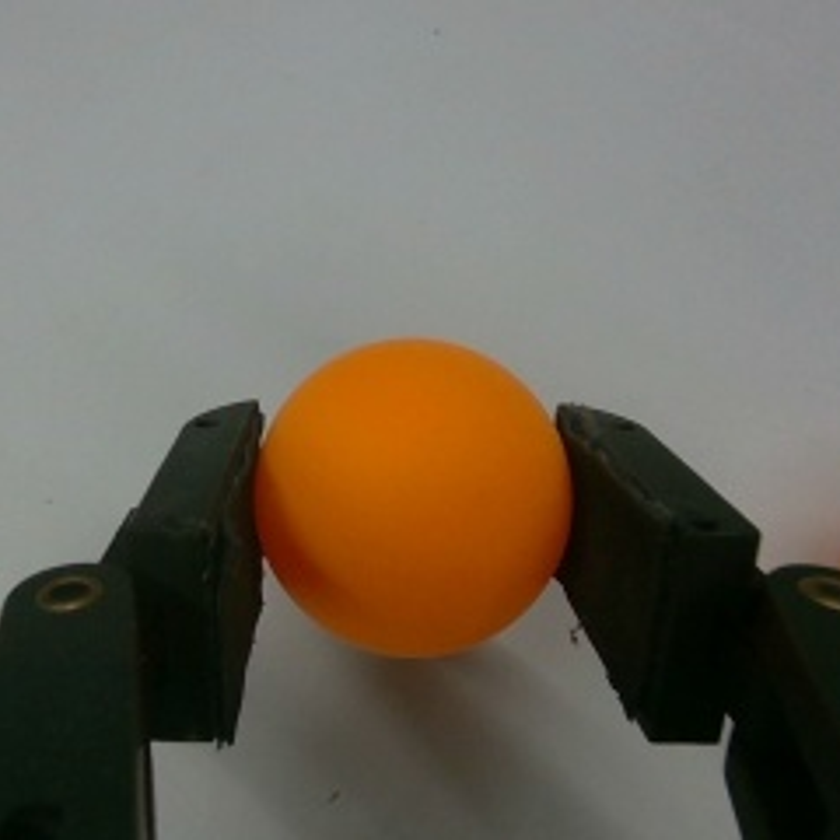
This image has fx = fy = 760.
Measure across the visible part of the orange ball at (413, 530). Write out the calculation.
Real size ≈ 3.5 cm
Edge pixels: (413, 341), (413, 656)
Apparent size = 656 − 341 = 315 px
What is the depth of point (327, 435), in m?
0.080
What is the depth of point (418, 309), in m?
0.165
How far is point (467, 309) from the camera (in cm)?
16.5
